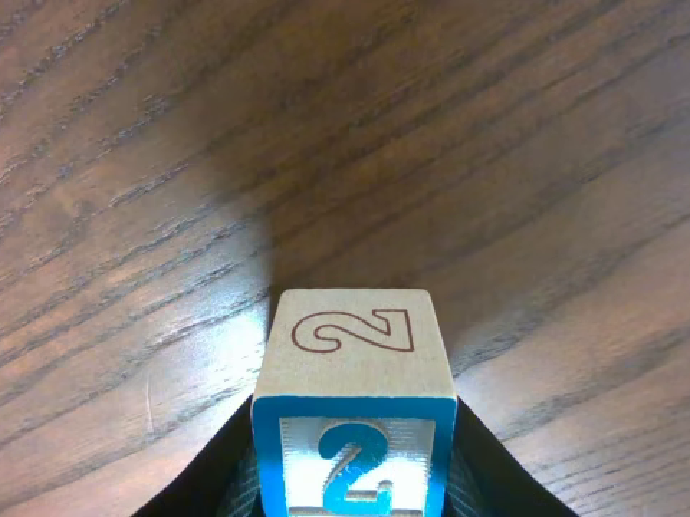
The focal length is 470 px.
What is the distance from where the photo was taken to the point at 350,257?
0.089 metres

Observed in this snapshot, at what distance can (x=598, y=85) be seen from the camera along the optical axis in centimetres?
7.4

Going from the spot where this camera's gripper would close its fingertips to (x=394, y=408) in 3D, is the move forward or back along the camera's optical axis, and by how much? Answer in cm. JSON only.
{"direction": "back", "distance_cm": 2.9}

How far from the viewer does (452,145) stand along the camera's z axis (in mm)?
79

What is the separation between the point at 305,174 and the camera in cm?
8.2

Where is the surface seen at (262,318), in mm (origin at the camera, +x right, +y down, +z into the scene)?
(-17, 12, 96)

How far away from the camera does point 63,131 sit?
8.0 cm

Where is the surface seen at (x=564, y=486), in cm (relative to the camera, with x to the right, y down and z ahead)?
(5.5, 5.7, 11.6)

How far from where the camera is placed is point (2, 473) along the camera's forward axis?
12.0 cm

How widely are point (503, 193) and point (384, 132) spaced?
2.4 cm

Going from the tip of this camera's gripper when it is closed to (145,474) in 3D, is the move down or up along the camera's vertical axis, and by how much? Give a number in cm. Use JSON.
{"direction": "down", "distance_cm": 2.1}

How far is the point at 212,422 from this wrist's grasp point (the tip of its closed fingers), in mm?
35

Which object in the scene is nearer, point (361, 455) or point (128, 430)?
point (361, 455)

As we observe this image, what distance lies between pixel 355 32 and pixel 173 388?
0.083 metres

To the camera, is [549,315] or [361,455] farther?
[549,315]

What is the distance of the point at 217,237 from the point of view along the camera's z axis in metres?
0.088

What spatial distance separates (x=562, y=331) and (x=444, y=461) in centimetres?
4.1

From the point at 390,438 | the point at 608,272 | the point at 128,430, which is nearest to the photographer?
the point at 390,438

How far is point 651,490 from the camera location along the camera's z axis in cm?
11.5

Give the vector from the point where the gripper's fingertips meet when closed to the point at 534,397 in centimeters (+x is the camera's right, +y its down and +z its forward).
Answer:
(4.2, -0.4, 0.8)

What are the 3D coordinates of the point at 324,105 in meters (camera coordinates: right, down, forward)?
(-0.003, -0.025, 0.077)

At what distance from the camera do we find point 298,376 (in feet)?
0.230

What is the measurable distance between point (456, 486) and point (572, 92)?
64 mm

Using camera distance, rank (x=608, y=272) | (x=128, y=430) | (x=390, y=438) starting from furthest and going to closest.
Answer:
(x=128, y=430)
(x=608, y=272)
(x=390, y=438)

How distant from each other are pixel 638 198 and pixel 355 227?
0.051 meters

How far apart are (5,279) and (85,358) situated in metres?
0.023

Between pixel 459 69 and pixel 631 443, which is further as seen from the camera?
pixel 631 443
